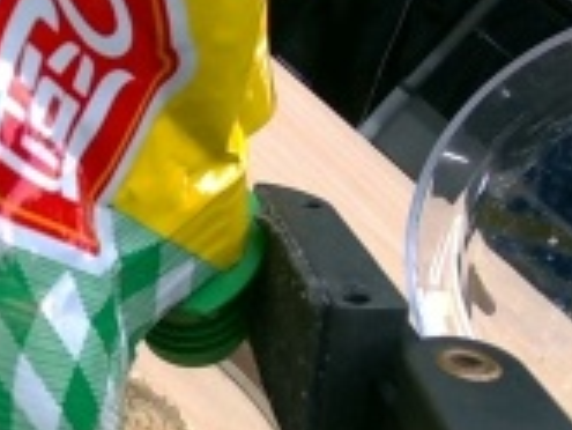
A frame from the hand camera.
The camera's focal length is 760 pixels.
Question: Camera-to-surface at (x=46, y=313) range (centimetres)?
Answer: I'd say 6.1cm.

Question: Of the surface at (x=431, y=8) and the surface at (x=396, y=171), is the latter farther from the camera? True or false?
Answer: False

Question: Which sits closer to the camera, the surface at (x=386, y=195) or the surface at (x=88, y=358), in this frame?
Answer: Going with the surface at (x=88, y=358).

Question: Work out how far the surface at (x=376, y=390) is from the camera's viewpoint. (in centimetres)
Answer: Maybe 8.2cm.

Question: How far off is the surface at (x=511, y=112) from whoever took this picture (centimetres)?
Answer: 13.1cm, roughly.

